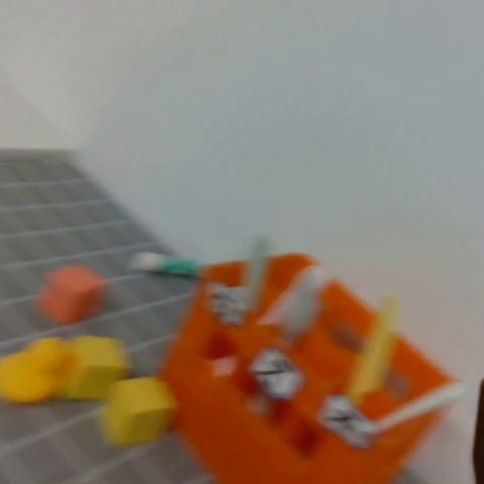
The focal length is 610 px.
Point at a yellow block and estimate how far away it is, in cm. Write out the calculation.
Pixel: (137, 412)
Endpoints: (101, 415), (176, 406)
Apparent size = sqrt((176 - 101)**2 + (415 - 406)**2) = 76 px
Real size ~ 5.5 cm
Distance from the camera = focal length * real size / apparent size = 610 * 5.5 / 76 = 44.1 cm
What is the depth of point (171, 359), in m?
0.498
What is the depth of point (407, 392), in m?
0.547
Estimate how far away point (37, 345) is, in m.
0.463
